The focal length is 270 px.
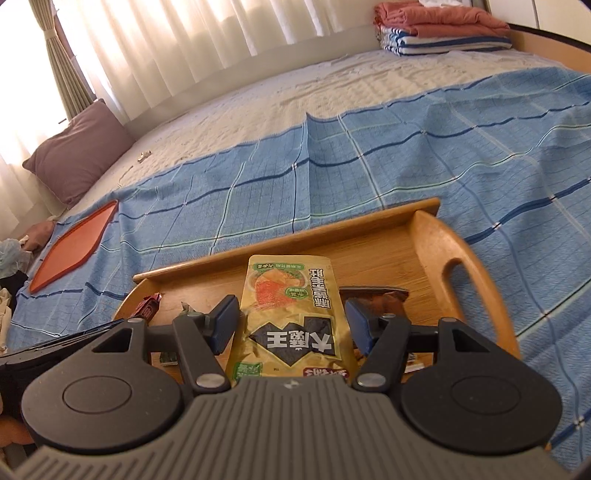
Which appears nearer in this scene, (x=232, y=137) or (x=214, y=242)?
(x=214, y=242)

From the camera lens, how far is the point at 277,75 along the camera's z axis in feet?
3.999

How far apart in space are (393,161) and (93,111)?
62.35 inches

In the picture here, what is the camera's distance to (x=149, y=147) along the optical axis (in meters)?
1.043

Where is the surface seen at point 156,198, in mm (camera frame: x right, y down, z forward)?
(-289, -78, 531)

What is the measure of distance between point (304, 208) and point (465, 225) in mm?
185

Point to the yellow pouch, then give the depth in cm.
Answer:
(288,295), 14.4 cm

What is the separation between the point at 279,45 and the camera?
3.649ft

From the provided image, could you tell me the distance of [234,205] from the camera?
389 millimetres

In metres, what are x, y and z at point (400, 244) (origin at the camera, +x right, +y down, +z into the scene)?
(0.100, 0.009, 0.242)

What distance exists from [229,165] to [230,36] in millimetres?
1038

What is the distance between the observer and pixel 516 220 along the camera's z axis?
198 mm

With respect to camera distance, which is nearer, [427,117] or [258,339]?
[258,339]

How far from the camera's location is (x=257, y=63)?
1190 millimetres

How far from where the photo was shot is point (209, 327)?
93 millimetres

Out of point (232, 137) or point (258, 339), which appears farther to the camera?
point (232, 137)

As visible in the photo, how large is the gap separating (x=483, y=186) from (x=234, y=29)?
1342mm

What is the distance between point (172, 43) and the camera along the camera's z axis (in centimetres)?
107.2
